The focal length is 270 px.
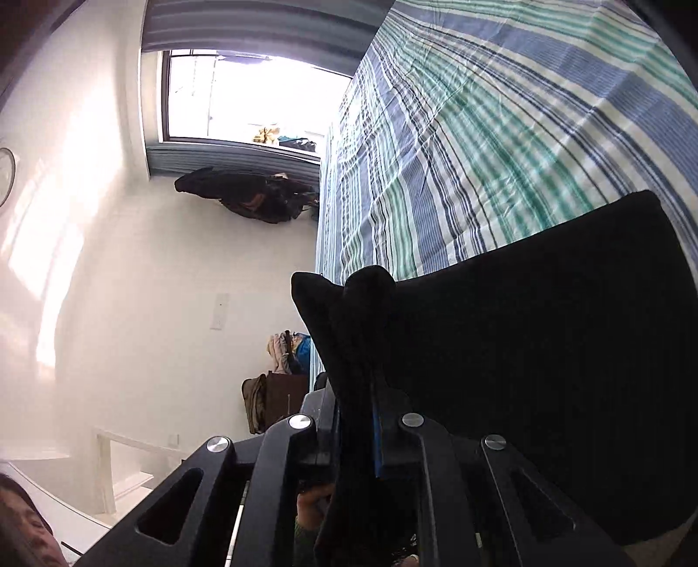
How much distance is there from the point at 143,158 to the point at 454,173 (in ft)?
11.597

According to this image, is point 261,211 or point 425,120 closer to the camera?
point 425,120

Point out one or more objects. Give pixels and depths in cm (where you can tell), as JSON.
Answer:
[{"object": "dark jacket", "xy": [244, 196], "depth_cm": 231.0}, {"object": "pants", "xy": [545, 371]}, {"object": "window", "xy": [248, 96]}, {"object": "bedcover", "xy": [501, 130], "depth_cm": 24.5}]

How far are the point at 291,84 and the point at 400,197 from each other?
120.21 inches

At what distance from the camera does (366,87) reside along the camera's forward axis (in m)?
0.902

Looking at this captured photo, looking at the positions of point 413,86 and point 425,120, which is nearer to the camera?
point 425,120

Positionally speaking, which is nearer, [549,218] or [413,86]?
[549,218]

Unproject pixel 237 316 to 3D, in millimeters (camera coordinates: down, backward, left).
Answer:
(139, -2153, 986)

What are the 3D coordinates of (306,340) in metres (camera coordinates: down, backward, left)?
(0.293, -1.901, 0.335)

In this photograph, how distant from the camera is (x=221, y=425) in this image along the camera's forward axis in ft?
5.796

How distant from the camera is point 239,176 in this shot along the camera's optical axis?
7.240 feet

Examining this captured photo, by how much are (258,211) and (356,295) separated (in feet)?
8.760

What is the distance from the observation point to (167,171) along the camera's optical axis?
2324mm

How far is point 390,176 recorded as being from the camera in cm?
54.3

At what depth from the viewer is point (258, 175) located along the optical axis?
2.239 metres

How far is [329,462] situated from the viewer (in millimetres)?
65

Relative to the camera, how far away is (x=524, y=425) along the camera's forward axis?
0.404 ft

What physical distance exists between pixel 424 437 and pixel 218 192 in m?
2.795
